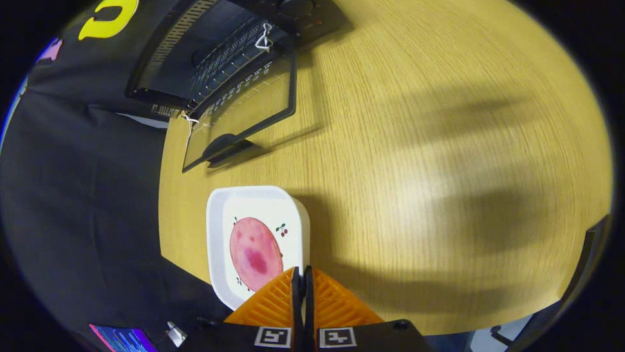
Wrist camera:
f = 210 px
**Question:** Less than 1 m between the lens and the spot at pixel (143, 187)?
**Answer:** Yes.

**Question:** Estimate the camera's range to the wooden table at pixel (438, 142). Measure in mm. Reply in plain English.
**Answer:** Along the camera's viewing axis, the wooden table at pixel (438, 142) is 129 mm out.

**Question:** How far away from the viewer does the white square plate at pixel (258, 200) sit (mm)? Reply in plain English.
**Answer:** The range from the camera to the white square plate at pixel (258, 200) is 190 mm.

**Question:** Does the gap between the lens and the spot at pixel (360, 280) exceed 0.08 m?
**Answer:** Yes.

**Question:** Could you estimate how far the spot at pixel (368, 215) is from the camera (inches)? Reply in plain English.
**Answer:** The spot at pixel (368, 215) is at a depth of 6.1 in.

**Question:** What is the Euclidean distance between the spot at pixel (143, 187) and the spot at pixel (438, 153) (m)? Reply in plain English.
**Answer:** In the real scene, the spot at pixel (143, 187) and the spot at pixel (438, 153) are separated by 0.870 m, point to point.

